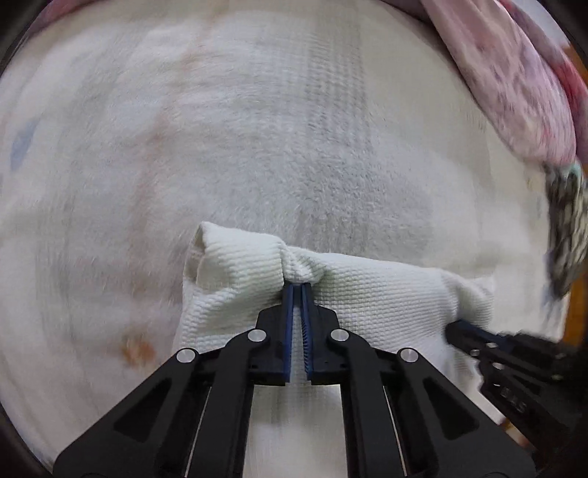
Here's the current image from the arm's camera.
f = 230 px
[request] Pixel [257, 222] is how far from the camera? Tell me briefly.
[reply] It's about 115 mm away.
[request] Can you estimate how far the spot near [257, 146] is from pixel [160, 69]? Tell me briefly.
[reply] Straight line: 100 mm.
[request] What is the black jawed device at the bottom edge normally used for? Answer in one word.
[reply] Gripping
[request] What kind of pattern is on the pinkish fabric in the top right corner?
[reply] A faded, flower-like print
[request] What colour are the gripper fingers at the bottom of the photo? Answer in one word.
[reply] Black
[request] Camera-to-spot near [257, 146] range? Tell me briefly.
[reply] Maybe 115 mm.
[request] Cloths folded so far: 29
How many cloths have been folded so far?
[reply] So far, 29 cloths have been folded.
